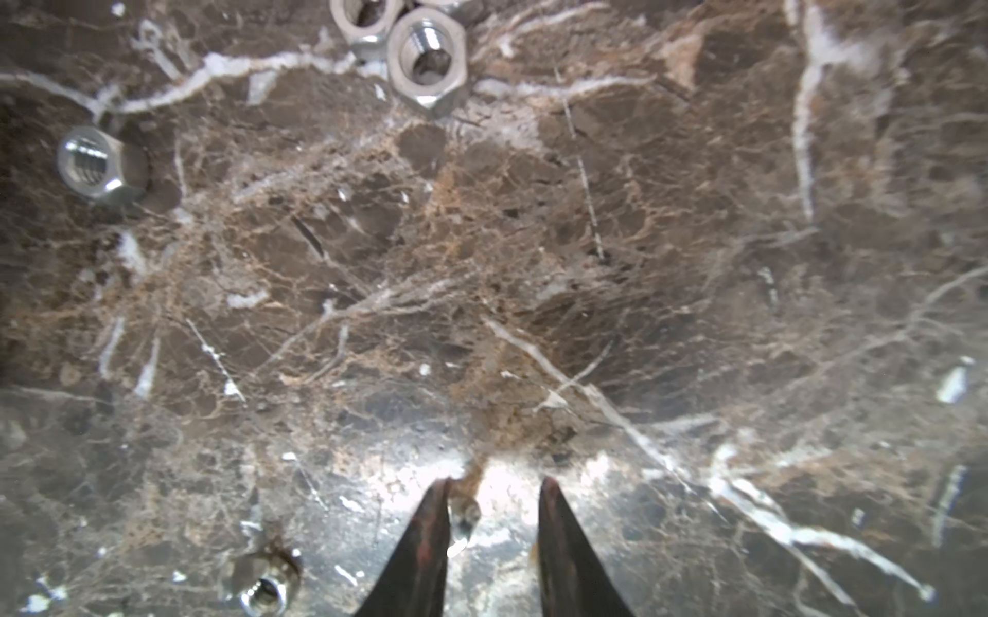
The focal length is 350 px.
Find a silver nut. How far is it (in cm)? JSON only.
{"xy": [101, 163], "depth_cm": 11.9}
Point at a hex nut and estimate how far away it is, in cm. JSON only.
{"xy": [372, 22], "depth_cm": 11.3}
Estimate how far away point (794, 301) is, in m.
0.111
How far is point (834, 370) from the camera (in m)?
0.112
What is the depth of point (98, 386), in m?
0.133
